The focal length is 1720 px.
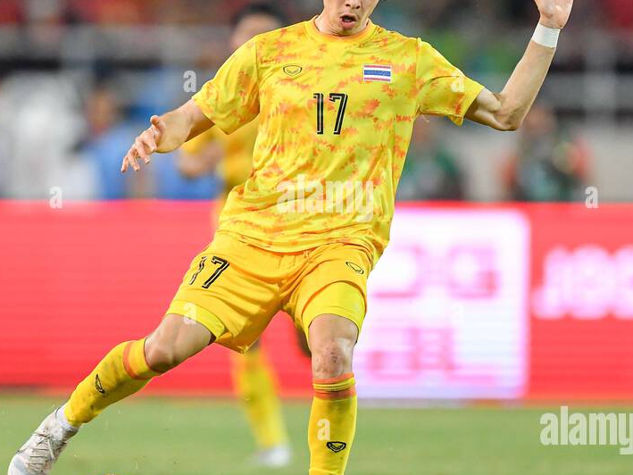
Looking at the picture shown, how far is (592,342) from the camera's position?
1439 centimetres

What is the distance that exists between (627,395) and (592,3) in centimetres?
681

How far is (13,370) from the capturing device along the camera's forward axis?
1452 cm

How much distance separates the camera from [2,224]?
1460cm

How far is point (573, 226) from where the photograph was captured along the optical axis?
14451 millimetres

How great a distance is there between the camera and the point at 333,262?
7.03 meters

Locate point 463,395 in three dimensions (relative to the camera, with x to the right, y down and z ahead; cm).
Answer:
(123, 132, 1434)

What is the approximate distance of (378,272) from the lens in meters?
14.1

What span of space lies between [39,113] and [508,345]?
5.88m

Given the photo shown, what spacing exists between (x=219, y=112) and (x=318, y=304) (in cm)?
93

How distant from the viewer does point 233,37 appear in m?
10.3

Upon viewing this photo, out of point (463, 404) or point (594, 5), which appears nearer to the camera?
point (463, 404)

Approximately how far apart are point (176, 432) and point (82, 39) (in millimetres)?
7060

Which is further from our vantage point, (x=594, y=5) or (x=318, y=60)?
(x=594, y=5)

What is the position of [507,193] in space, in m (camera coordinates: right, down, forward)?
(1.83, -0.42, 16.55)

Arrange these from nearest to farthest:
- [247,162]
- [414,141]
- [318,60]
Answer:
[318,60] → [247,162] → [414,141]

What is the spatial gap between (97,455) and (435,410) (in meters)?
3.73

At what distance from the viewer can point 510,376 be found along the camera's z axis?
14.4 m

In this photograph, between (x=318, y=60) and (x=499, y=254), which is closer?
(x=318, y=60)

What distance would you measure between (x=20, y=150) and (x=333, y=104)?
434 inches

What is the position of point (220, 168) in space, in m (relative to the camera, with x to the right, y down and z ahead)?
(-0.60, -0.43, 10.77)

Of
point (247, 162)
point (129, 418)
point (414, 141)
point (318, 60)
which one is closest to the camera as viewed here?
point (318, 60)

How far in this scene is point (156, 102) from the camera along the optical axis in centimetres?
1809
